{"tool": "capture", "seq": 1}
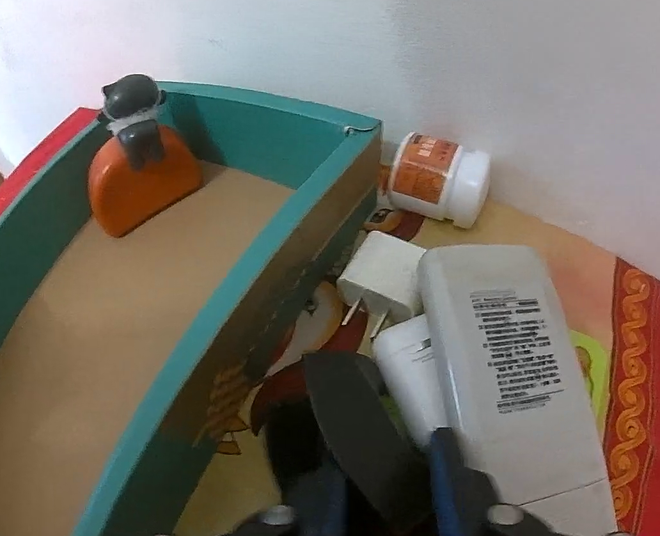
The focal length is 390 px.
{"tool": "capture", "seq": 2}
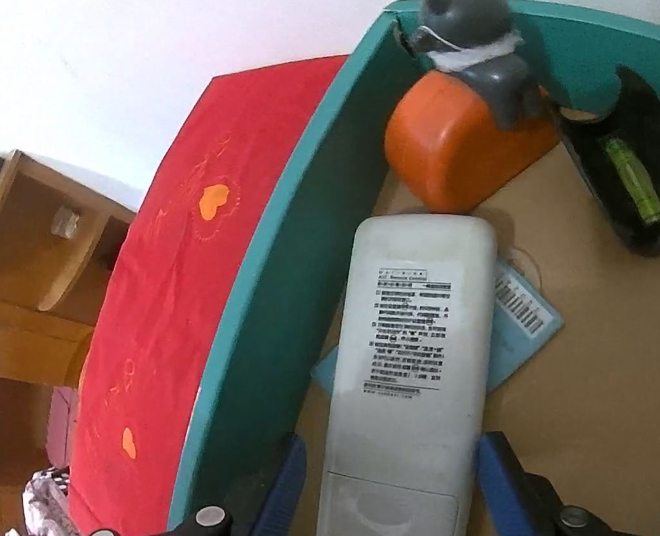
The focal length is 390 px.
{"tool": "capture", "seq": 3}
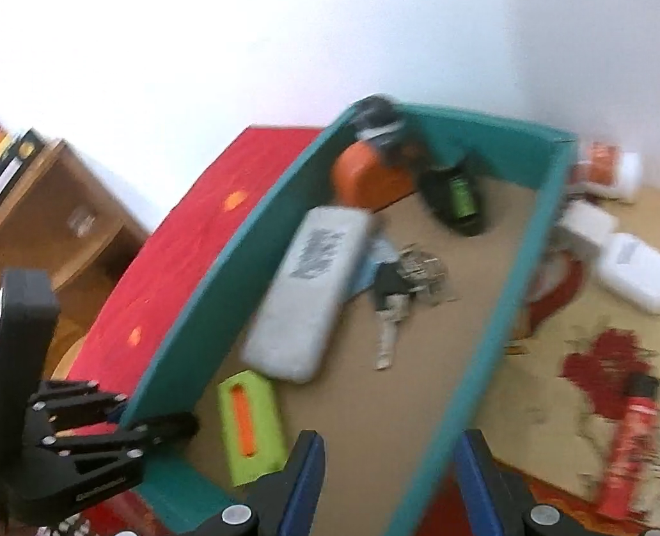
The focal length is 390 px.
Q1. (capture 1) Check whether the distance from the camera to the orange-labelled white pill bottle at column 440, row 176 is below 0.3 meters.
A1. Yes.

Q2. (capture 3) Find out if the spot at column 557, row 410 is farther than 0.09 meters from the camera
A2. Yes.

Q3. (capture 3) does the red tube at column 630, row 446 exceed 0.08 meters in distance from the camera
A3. Yes.

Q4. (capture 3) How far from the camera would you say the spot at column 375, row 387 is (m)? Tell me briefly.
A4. 0.224 meters.

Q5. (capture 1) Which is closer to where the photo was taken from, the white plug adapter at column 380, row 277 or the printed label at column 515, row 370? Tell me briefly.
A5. Closer: the printed label

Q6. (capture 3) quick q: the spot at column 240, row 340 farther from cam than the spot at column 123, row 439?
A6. Yes.

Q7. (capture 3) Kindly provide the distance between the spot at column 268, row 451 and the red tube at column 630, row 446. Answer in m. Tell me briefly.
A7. Roughly 0.201 meters in a straight line.

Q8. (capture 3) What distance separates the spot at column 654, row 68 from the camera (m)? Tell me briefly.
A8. It's about 0.165 meters away.

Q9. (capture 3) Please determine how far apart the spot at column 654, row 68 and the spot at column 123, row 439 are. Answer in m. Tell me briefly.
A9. Looks like 0.400 meters.

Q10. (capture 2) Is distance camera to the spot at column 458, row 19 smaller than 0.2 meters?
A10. Yes.

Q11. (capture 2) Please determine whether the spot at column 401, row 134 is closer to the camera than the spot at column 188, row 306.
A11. Yes.

